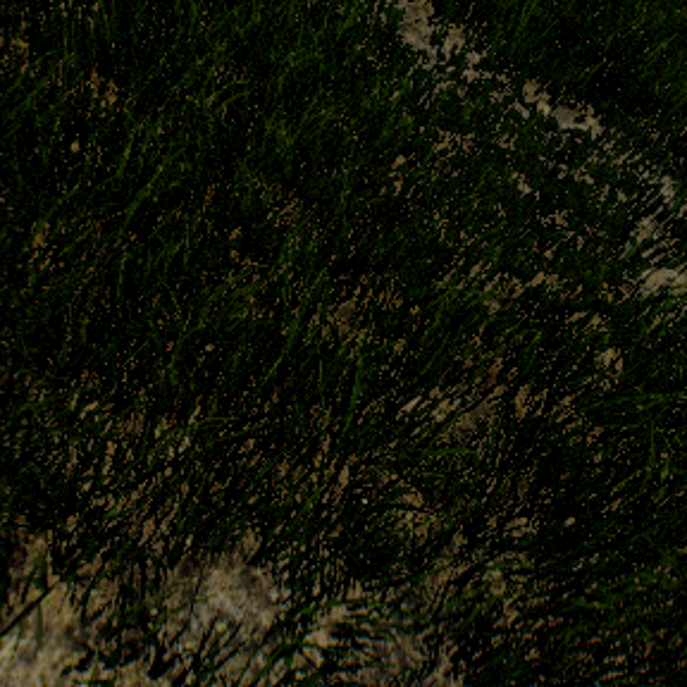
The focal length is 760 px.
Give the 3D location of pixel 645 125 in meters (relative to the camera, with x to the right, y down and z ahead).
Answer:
(2.46, -1.77, 5.80)

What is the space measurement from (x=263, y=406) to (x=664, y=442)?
1955mm

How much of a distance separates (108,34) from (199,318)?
1749 mm

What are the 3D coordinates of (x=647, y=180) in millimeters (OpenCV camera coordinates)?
(2250, -1211, 5341)

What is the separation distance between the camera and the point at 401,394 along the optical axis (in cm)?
356

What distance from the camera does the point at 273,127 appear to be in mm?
3828

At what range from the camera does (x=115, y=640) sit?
106 inches

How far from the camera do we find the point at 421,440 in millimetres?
3383

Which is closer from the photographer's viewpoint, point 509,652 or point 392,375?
point 509,652

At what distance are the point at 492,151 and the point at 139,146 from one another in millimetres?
2638

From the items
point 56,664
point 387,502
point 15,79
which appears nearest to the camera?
point 56,664

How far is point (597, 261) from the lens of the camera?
4.69 m

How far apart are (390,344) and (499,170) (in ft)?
6.56

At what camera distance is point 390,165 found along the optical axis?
4391 mm

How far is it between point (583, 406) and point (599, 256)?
1520mm

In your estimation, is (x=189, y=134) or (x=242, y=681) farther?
(x=189, y=134)

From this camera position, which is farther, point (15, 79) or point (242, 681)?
point (15, 79)

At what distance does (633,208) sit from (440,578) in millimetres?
2863

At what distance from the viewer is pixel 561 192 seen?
16.4ft

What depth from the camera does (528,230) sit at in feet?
15.7

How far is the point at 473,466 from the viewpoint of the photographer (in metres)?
3.41

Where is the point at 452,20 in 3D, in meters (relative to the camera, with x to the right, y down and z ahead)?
(0.86, -2.58, 5.67)

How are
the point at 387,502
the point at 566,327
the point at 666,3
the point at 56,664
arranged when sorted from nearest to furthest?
1. the point at 56,664
2. the point at 387,502
3. the point at 566,327
4. the point at 666,3
